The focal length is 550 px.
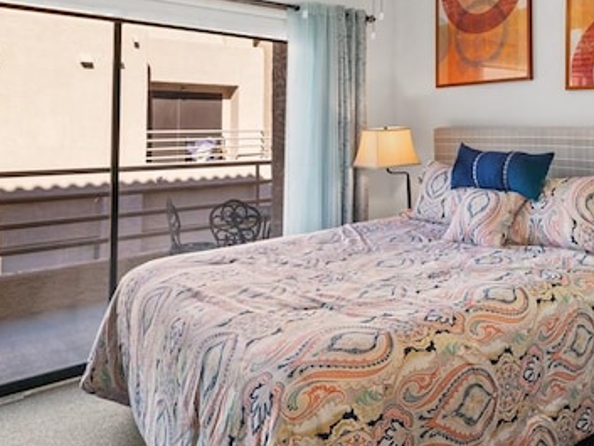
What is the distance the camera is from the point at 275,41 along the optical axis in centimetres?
384

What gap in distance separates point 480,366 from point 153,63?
10.7 ft

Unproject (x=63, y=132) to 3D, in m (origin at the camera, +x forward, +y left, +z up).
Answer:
(4.22, 1.64, 0.65)

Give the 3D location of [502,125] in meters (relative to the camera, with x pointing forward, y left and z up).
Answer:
(3.44, -1.36, 0.65)

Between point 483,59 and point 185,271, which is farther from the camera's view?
point 483,59

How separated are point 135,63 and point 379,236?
2.11 m

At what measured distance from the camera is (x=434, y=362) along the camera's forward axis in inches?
60.5

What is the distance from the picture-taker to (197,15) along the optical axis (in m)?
3.43

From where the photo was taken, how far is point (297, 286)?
2.10 meters

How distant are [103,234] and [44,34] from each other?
4.82 feet

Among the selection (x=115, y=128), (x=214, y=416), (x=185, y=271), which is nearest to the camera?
(x=214, y=416)

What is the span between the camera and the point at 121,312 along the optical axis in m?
2.49

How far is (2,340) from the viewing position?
374 cm

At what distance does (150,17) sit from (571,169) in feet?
8.42

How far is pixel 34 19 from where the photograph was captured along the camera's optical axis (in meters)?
3.77

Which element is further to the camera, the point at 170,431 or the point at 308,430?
the point at 170,431

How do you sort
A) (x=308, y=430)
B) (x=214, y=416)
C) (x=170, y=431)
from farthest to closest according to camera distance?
(x=170, y=431) > (x=214, y=416) > (x=308, y=430)

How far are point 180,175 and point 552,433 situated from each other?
3333 mm

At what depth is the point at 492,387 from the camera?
5.38 feet

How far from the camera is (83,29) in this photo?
3.93m

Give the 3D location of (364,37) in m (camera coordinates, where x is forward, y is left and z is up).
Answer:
(3.98, -0.50, 1.36)

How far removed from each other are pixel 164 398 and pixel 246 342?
1.68 feet

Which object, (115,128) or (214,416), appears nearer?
(214,416)
